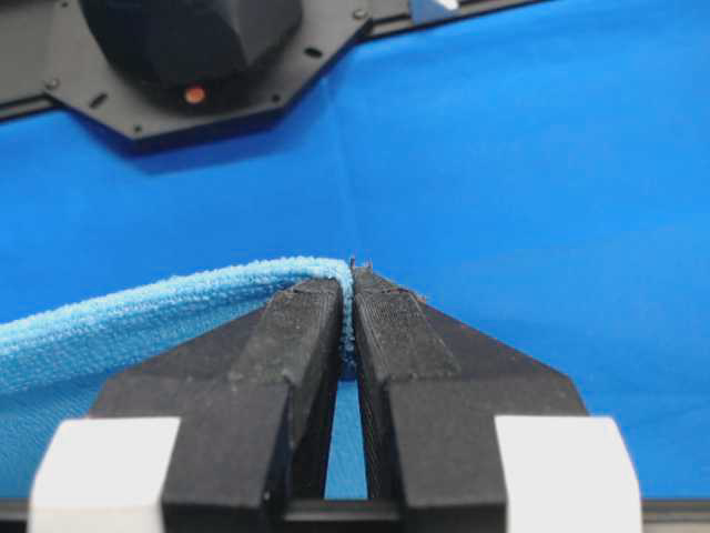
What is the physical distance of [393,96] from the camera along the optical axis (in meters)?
0.319

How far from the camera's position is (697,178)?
0.922 ft

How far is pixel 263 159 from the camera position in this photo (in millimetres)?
312

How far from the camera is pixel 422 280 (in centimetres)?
27.5

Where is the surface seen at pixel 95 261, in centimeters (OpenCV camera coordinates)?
(-10.5, 0.0, 30.1)

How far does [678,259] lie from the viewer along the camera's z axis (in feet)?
0.874

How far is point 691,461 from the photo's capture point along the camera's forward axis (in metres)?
0.231

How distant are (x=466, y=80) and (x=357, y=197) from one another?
77 mm

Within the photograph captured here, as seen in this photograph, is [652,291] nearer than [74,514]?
No

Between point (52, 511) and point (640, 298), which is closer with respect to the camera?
point (52, 511)

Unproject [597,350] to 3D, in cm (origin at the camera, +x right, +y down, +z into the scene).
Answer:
(9.2, 3.2, 25.4)

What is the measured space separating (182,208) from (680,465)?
21.7cm

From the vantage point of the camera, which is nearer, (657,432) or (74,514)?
(74,514)

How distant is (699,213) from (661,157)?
2.9 cm

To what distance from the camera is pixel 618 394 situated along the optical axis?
0.806 feet

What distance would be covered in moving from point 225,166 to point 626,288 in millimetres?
173

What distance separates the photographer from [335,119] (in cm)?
31.6

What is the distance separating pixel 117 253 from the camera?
301 mm

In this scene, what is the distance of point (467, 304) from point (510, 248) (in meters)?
0.030

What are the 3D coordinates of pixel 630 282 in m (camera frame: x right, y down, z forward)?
(0.108, 0.008, 0.264)

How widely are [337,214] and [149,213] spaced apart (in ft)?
0.273
